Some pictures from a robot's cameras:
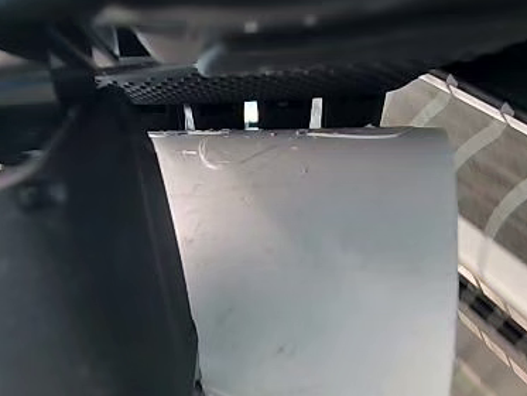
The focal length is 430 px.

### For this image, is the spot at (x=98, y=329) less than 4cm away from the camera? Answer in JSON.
{"answer": false}

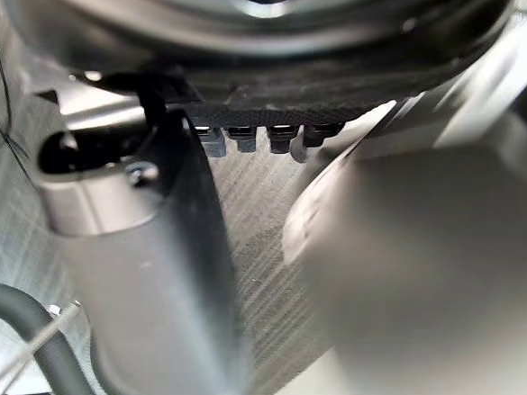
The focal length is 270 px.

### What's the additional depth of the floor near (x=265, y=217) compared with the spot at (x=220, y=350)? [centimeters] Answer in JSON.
{"answer_cm": 62.1}

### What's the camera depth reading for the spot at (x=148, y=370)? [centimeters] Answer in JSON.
{"answer_cm": 5.9}

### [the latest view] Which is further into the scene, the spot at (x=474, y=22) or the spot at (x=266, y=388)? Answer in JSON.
{"answer": "spot at (x=266, y=388)"}

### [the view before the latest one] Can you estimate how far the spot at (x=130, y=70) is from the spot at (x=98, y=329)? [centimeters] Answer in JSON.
{"answer_cm": 4.1}

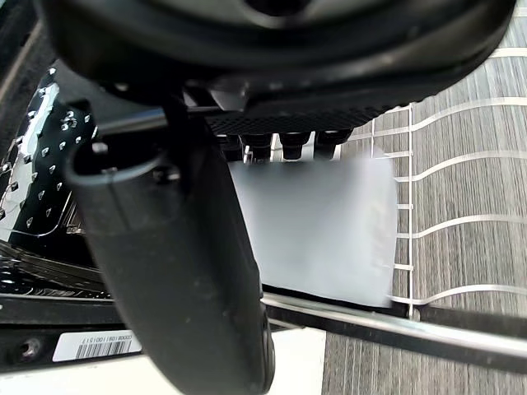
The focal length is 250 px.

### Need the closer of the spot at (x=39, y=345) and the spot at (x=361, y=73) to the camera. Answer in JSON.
{"answer": "spot at (x=361, y=73)"}

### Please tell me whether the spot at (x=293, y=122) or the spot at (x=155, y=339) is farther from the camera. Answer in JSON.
{"answer": "spot at (x=293, y=122)"}

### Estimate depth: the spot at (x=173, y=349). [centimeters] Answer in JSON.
{"answer_cm": 6.3}

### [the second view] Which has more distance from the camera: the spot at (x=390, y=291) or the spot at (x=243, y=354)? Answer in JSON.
{"answer": "spot at (x=390, y=291)"}

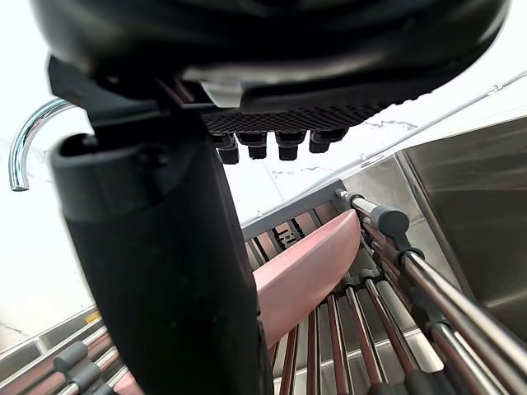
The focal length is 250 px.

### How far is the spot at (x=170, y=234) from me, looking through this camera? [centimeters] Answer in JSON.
{"answer_cm": 4.9}

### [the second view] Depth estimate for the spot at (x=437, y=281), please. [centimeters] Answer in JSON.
{"answer_cm": 15.0}

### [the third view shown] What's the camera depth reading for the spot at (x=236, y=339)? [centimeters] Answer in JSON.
{"answer_cm": 6.7}

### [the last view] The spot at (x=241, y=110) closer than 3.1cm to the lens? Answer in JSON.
{"answer": false}

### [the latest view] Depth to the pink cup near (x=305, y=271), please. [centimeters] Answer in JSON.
{"answer_cm": 11.6}

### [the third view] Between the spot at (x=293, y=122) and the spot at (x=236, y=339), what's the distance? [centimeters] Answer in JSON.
{"answer_cm": 7.1}

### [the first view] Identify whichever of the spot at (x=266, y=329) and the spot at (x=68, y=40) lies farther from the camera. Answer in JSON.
{"answer": "spot at (x=266, y=329)"}

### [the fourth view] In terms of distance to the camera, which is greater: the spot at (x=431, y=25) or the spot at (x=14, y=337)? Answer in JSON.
{"answer": "spot at (x=14, y=337)"}

